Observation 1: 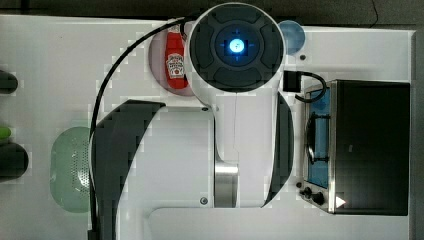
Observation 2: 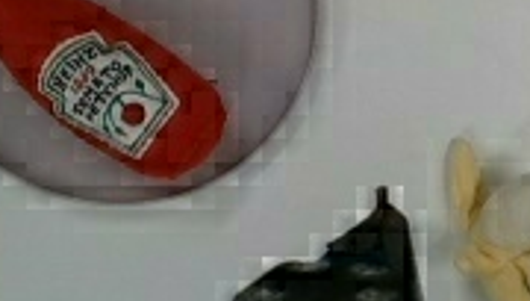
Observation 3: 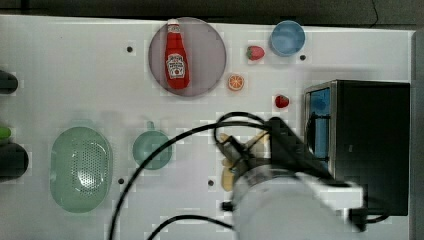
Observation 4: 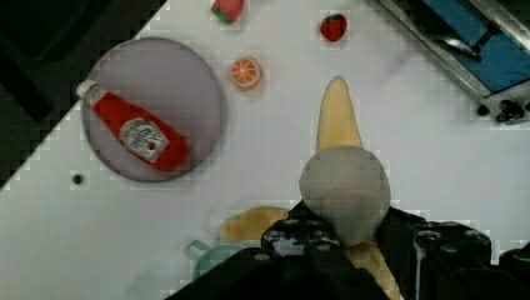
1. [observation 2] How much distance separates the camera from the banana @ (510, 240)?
55.8 centimetres or so.
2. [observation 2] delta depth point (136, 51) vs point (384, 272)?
It's 40.7 centimetres farther away.
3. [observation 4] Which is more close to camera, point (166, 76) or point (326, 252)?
It looks like point (326, 252) is nearer.
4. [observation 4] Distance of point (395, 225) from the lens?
Depth: 14.2 centimetres.
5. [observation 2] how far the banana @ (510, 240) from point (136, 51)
That's roughly 25.4 centimetres.
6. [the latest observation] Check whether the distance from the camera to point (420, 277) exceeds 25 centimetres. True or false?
False
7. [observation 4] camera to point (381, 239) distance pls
About 15.5 centimetres.
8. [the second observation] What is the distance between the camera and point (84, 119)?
That's 53.8 centimetres.
